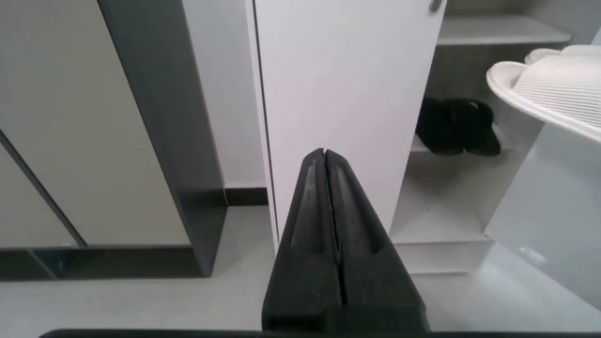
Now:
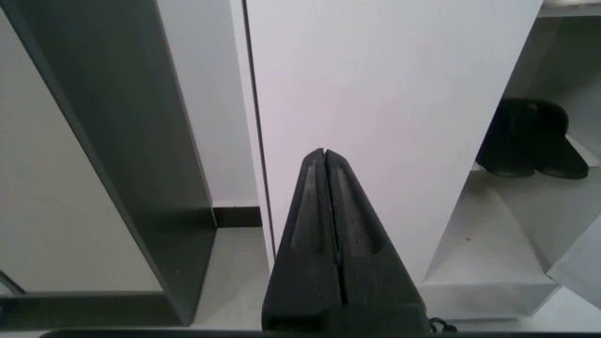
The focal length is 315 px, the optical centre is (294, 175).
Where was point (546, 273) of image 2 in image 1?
[483, 233]
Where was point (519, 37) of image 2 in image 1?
[429, 60]
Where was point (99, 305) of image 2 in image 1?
[137, 262]
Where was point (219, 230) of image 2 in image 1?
[229, 208]
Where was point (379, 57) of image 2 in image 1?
[343, 72]
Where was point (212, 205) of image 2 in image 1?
[224, 186]
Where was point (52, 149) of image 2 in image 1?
[126, 132]
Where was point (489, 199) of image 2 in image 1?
[448, 179]
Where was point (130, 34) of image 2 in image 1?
[173, 52]
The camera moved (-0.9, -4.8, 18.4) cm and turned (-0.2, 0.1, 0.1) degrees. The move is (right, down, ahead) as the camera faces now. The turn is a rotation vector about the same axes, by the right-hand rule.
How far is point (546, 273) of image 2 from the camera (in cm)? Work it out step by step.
Same point in image 1: (483, 233)
Lens distortion: small
Corrected for the turn = (483, 233) rotated by (0.2, -0.1, -0.1) degrees = (482, 231)
Parallax in x = 482 - 546 = -64 px
Pixels from centre = 482 - 294 = 188 px
Depth = (focal length * move right - pixels from centre * move ahead) / parallax = (315 * (-0.9) - 188 * 18.4) / (-64) = (-283.5 - 3459.2) / (-64) = -3742.7 / (-64) = 58.5 cm
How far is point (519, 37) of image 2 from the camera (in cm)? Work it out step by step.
Same point in image 1: (429, 60)
Lens distortion: small
Corrected for the turn = (429, 60) rotated by (0.2, -0.1, -0.1) degrees = (428, 59)
Parallax in x = 428 - 519 = -91 px
Pixels from centre = 428 - 294 = 134 px
Depth = (focal length * move right - pixels from centre * move ahead) / parallax = (315 * (-0.9) - 134 * 18.4) / (-91) = (-283.5 - 2465.6) / (-91) = -2749.1 / (-91) = 30.2 cm
